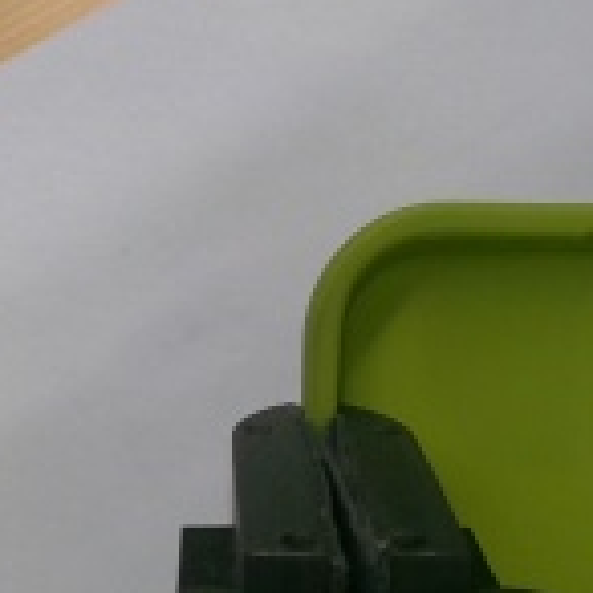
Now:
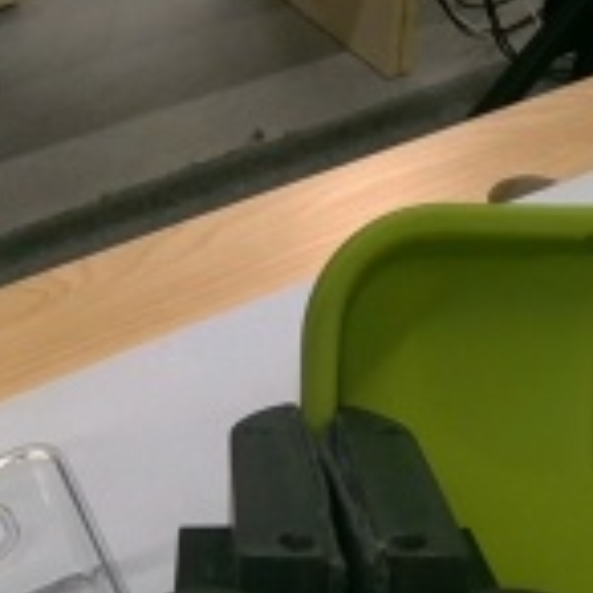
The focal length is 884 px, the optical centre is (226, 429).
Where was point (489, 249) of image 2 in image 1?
on the gripper
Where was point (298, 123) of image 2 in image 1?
out of view
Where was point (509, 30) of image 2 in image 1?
out of view
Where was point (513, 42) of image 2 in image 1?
out of view
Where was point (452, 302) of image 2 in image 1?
moved
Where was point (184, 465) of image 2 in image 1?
out of view
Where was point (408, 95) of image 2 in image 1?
out of view
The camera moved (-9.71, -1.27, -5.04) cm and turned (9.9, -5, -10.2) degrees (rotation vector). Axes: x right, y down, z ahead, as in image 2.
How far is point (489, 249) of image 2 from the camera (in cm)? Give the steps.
Same point in image 1: it moves with the camera, so can't triangulate
Estimated depth ≈ 9.1 cm
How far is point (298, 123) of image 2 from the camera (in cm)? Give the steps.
Same point in image 1: out of view, so can't triangulate
Estimated depth ≈ 162.9 cm
